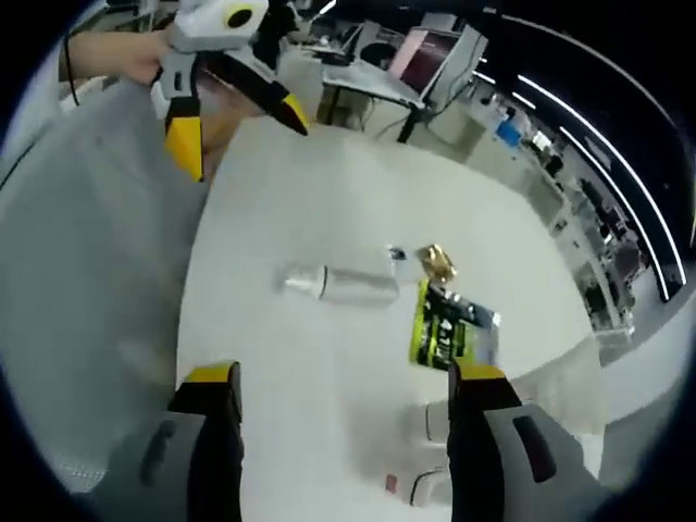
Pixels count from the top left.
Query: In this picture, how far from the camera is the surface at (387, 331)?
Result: 246mm
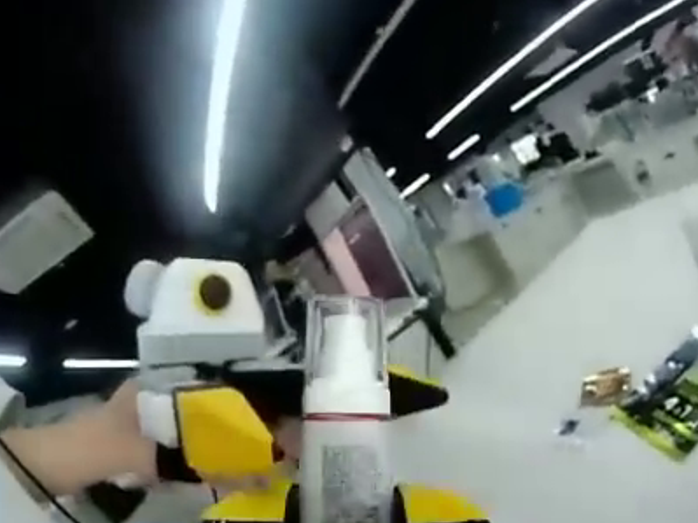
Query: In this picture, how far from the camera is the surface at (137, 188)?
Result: 2787mm
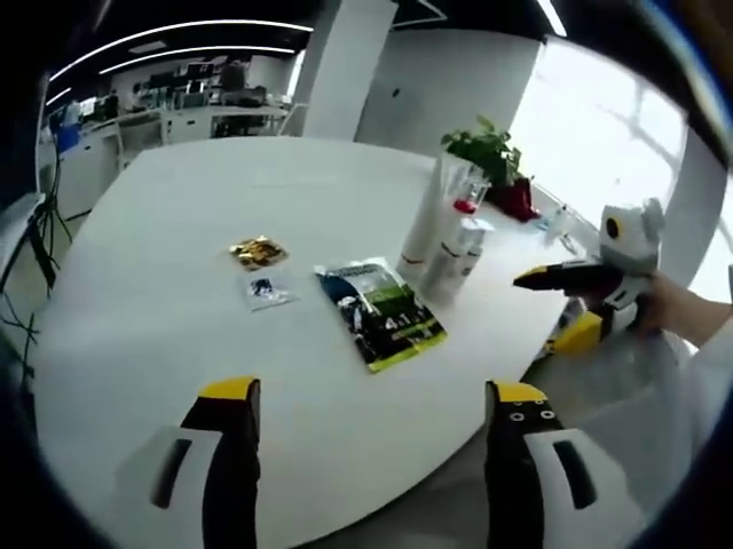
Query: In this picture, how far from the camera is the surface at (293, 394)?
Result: 191mm
